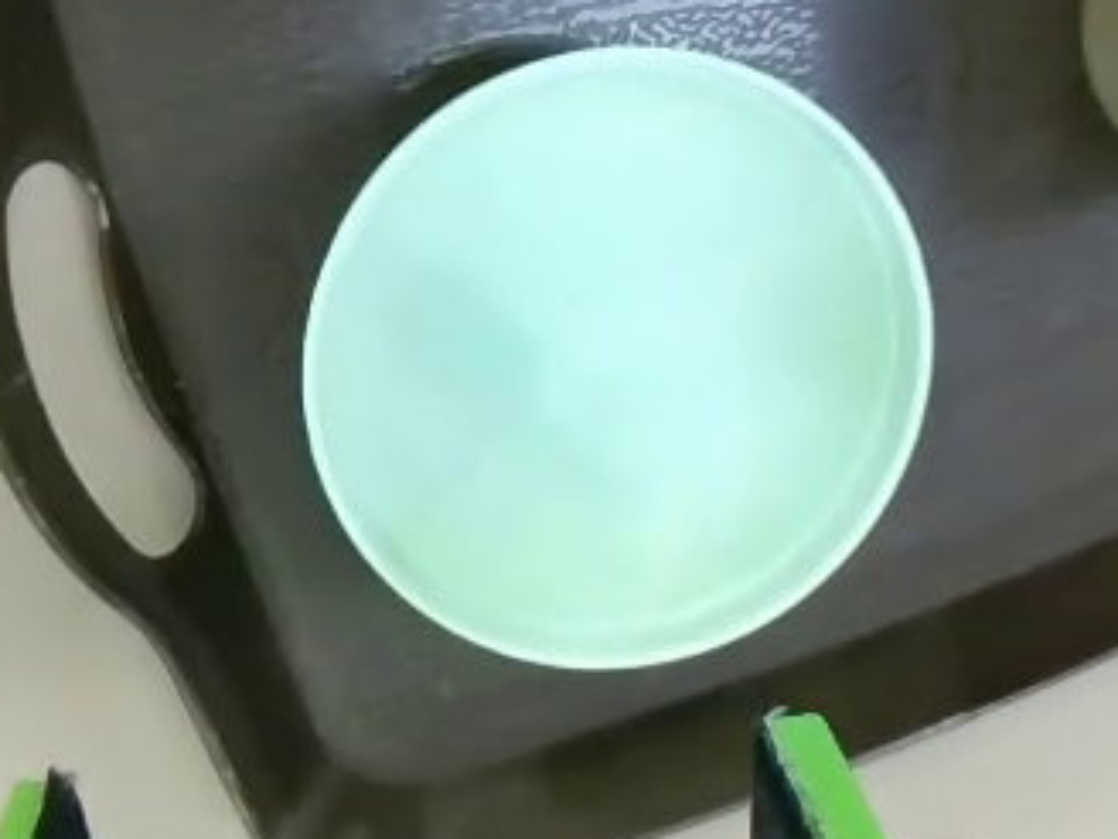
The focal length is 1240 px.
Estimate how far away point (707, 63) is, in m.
0.206
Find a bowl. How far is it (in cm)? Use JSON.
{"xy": [615, 352], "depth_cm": 24.8}
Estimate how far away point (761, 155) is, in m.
0.227
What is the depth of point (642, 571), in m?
0.238
